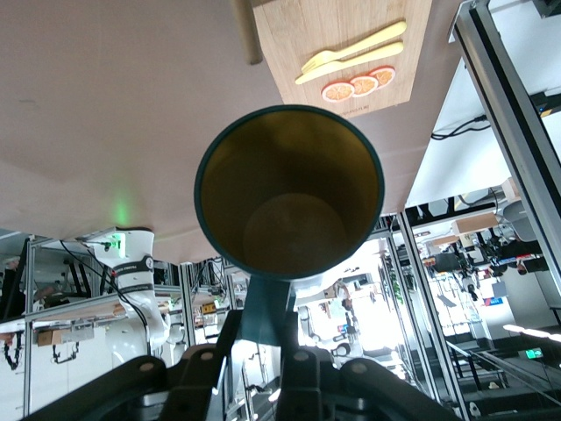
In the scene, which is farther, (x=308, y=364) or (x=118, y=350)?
(x=118, y=350)

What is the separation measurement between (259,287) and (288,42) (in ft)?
1.412

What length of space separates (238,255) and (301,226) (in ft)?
0.171

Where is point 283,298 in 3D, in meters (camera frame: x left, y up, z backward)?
(0.000, -0.036, -0.144)

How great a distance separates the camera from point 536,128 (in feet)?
1.431

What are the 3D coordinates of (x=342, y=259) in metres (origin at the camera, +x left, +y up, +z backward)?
(-0.025, -0.019, -0.143)

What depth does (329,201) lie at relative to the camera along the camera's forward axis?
217 mm

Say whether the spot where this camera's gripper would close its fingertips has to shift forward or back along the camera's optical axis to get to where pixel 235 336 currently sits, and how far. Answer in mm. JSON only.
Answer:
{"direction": "back", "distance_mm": 28}

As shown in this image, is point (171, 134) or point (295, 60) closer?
point (295, 60)

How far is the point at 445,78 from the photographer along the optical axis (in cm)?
66.5

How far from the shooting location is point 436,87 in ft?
2.263

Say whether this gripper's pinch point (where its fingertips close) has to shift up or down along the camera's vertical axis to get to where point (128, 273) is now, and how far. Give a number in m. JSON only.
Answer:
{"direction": "down", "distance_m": 0.129}

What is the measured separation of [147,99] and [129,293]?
2.396ft

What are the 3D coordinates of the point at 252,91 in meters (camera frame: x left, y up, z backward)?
(0.053, 0.214, -0.592)

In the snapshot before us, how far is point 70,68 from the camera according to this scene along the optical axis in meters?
0.465

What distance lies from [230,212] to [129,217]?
0.950 m

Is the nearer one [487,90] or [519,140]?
[519,140]

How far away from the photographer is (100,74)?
485mm

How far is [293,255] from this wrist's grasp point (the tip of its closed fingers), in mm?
66

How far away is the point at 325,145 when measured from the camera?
176 millimetres

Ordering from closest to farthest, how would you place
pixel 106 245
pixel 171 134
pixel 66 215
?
pixel 171 134
pixel 66 215
pixel 106 245

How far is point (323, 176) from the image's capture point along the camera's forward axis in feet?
0.656

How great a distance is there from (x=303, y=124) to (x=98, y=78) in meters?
0.453

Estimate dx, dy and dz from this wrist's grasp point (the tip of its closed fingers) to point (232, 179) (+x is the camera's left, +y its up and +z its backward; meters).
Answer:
(0.017, 0.081, -0.018)

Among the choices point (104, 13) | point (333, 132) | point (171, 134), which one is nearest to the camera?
point (333, 132)

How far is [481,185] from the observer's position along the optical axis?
61.19 inches

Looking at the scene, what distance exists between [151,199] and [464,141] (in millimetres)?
927
